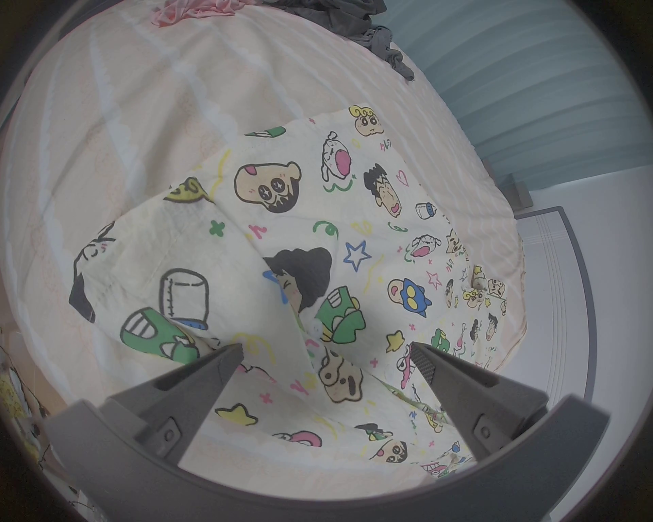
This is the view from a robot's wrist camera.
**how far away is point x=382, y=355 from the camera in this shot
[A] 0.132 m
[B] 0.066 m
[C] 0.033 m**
A

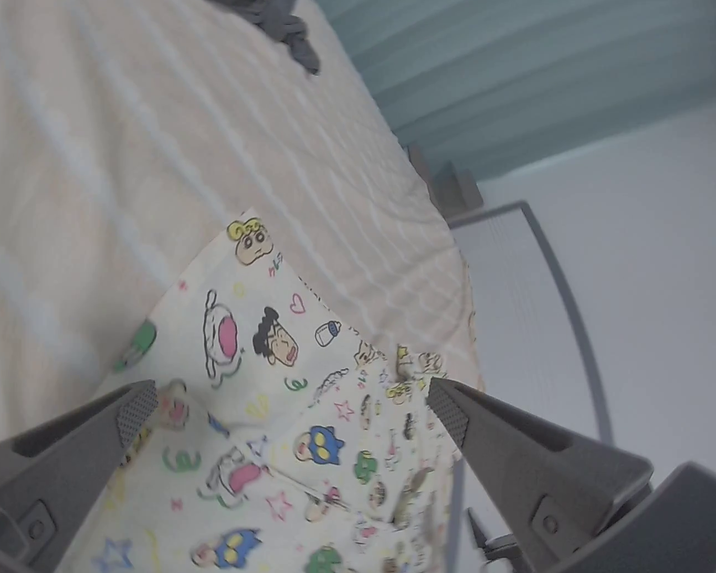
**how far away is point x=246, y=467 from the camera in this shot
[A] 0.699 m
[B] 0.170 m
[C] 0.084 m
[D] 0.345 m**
B

